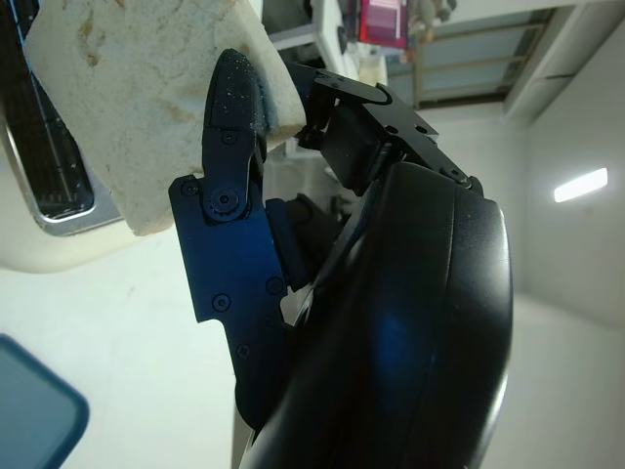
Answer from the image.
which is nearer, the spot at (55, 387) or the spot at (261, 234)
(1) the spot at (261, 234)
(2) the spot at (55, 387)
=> (1)
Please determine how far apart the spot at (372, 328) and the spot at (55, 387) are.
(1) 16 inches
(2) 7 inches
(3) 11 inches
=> (1)
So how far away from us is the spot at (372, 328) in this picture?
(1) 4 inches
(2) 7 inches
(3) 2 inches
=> (3)
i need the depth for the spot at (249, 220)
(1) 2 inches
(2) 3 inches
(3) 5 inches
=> (2)
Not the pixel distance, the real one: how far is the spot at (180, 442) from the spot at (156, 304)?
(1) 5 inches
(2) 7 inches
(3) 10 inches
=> (3)
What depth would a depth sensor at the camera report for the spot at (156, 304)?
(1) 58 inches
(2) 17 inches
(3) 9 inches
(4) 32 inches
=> (2)
